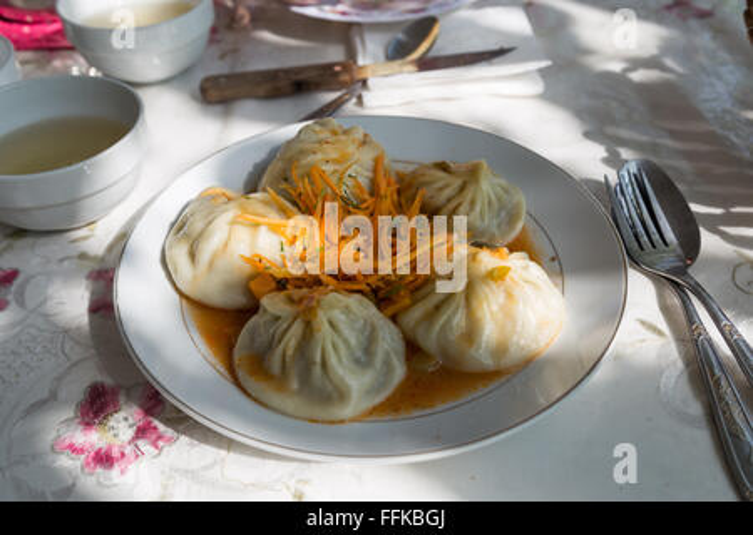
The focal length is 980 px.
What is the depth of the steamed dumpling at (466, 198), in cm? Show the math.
Edge pixels: (403, 172), (513, 240)
Physical size parallel to the image plane ≈ 7.2 cm
Size in pixels = √((513 - 403)² + (240 - 172)²) = 129 px
Depth = focal length · physical size / size in pixels = 980 · 7.2 / 129 = 54.7 cm
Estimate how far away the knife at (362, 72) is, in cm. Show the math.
Edge pixels: (200, 84), (513, 51)
Physical size parallel to the image plane ≈ 21.7 cm
Size in pixels = √((513 - 200)² + (84 - 51)²) = 315 px
Depth = focal length · physical size / size in pixels = 980 · 21.7 / 315 = 67.5 cm
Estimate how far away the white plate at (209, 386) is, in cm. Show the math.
Edge pixels: (114, 287), (626, 287)
Physical size parallel to the image plane ≈ 25.2 cm
Size in pixels = 626 - 114 = 512 px
Depth = focal length · physical size / size in pixels = 980 · 25.2 / 512 = 48.2 cm
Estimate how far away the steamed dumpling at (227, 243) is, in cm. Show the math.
Edge pixels: (162, 248), (282, 248)
Physical size parallel to the image plane ≈ 6.3 cm
Size in pixels = 282 - 162 = 120 px
Depth = focal length · physical size / size in pixels = 980 · 6.3 / 120 = 51.5 cm
